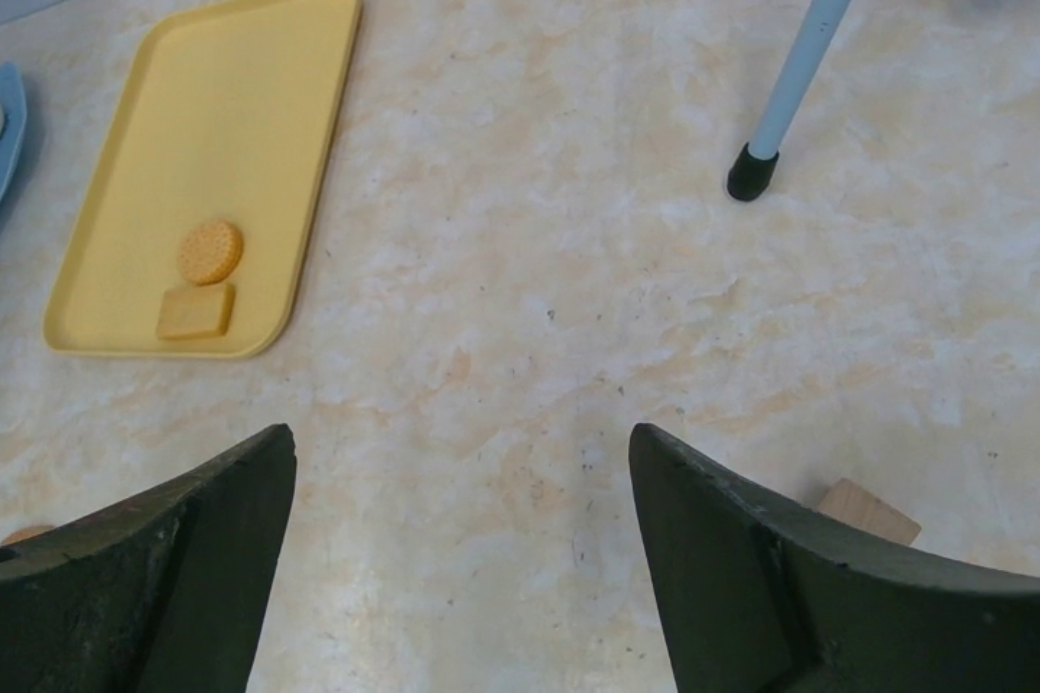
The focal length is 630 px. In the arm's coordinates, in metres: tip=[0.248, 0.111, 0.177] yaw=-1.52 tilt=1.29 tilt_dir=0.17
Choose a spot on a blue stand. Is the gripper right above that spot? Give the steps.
Blue stand: pixel (751, 169)
Spot straight below the gripper: (595, 523)
Gap right in the image ≈ 0.092 m
Gap up in the image ≈ 0.157 m
Image right, in the arm's axes = (cos(yaw), sin(yaw)) = (cos(-1.52), sin(-1.52)) = (0.051, -0.999)
Image up, in the arm's axes = (-sin(yaw), cos(yaw)) = (0.999, 0.051)
Move = gap right × image right + gap up × image up = 0.092 × (0.051, -0.999) + 0.157 × (0.999, 0.051) = (0.162, -0.084) m
Goal = tip + move = (0.248, 0.111) + (0.162, -0.084) = (0.410, 0.027) m
Distance to move = √(0.162² + (-0.084)²) = 0.182 m
Lined up (within 0.02 m)? 0.182 ≥ 0.02, so no
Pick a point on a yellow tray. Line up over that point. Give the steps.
Yellow tray: pixel (215, 145)
Spot straight below the gripper: (595, 523)
Gap right in the image ≈ -0.265 m
Gap up in the image ≈ 0.287 m
Image right, in the arm's axes = (cos(yaw), sin(yaw)) = (cos(-1.52), sin(-1.52)) = (0.051, -0.999)
Image up, in the arm's axes = (-sin(yaw), cos(yaw)) = (0.999, 0.051)
Move = gap right × image right + gap up × image up = -0.265 × (0.051, -0.999) + 0.287 × (0.999, 0.051) = (0.273, 0.279) m
Goal = tip + move = (0.248, 0.111) + (0.273, 0.279) = (0.521, 0.390) m
Distance to move = √(0.273² + 0.279²) = 0.390 m
Lined up already (within 0.02 m)? 0.390 ≥ 0.02, so no
